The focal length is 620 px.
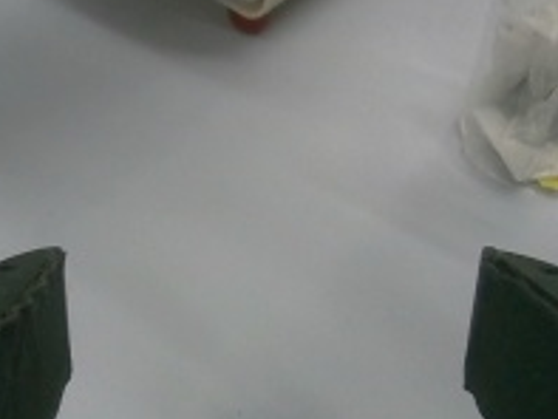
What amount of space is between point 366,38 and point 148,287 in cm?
13.8

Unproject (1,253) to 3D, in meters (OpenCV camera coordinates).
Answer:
(-0.081, 0.013, 0.171)

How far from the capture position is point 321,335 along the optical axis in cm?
16.6

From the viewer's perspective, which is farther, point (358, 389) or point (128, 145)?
point (128, 145)

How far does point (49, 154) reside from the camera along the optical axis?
0.196 meters

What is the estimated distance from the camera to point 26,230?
6.96 inches

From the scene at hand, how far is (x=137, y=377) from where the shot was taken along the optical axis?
0.153 meters

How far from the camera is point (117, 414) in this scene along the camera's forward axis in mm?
146

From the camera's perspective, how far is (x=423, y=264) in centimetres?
18.3

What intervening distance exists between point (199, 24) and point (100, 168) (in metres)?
0.084

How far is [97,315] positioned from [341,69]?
5.13 inches

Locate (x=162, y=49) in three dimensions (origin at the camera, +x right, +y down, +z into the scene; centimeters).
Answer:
(-4.5, -6.1, 23.5)

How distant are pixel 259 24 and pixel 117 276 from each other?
123 millimetres

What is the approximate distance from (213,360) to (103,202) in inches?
2.46

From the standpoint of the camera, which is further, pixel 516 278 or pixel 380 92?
pixel 380 92

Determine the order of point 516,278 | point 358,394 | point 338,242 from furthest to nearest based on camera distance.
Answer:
point 338,242, point 358,394, point 516,278

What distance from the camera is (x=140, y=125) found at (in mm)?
208

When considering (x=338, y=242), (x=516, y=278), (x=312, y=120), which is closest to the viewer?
(x=516, y=278)

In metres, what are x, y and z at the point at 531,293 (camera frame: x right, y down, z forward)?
(0.033, 0.011, 0.085)

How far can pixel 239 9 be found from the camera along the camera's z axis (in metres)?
0.223

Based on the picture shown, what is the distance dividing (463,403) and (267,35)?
0.154 meters

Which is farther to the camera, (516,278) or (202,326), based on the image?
(202,326)

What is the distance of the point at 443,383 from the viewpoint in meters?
0.161
